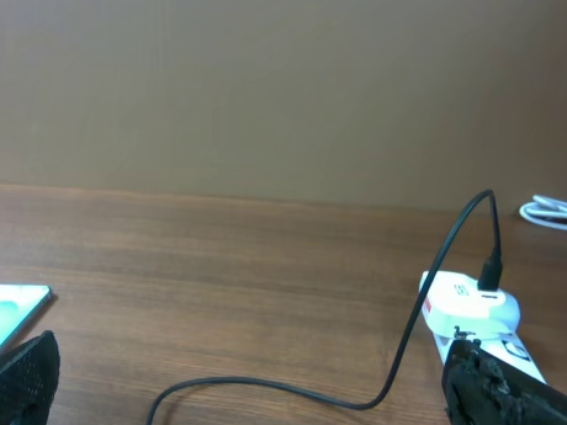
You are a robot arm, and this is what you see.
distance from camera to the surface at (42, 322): 36 cm
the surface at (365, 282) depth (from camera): 45 cm
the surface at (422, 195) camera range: 63 cm
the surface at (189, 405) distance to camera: 29 cm
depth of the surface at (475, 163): 61 cm
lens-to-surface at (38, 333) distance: 35 cm
